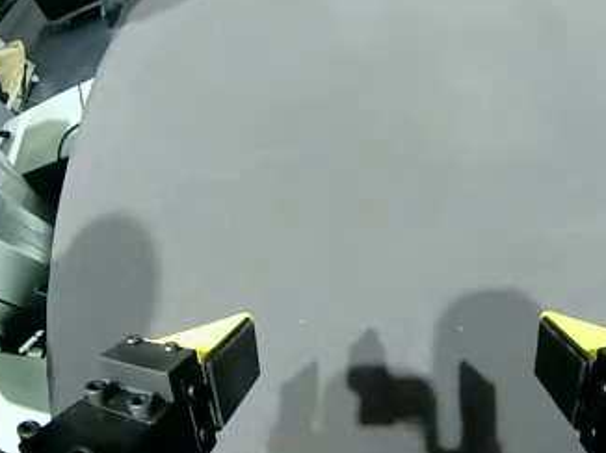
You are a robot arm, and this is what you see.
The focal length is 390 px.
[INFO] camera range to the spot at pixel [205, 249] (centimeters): 28.9
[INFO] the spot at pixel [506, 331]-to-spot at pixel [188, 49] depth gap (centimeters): 17.7
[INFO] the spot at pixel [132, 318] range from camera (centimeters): 28.7
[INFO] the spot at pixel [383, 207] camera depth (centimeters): 26.2
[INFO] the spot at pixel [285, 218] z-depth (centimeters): 28.0
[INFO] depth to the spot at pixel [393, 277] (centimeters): 24.4
